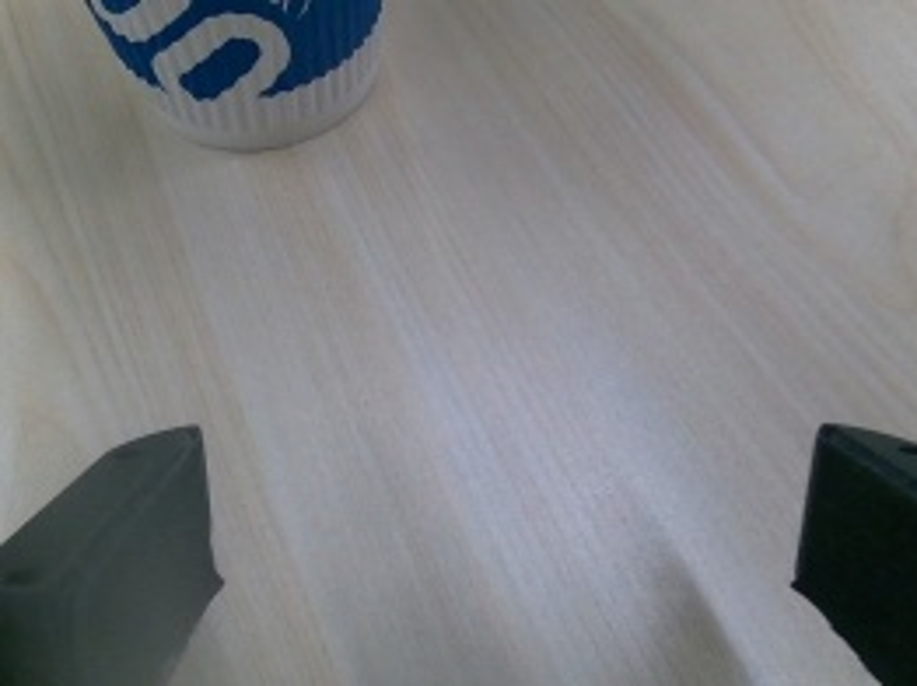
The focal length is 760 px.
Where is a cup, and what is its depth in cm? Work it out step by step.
Position in the image: (253, 68)
Opposite edges: (134, 75), (372, 75)
Size in pixels = 372 - 134 = 238 px
Real size ≈ 5.0 cm
Distance from the camera = focal length × real size / size in pixels = 760 × 5.0 / 238 = 16.0 cm
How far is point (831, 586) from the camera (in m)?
0.09
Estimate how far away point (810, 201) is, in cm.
16.0
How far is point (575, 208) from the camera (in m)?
0.16
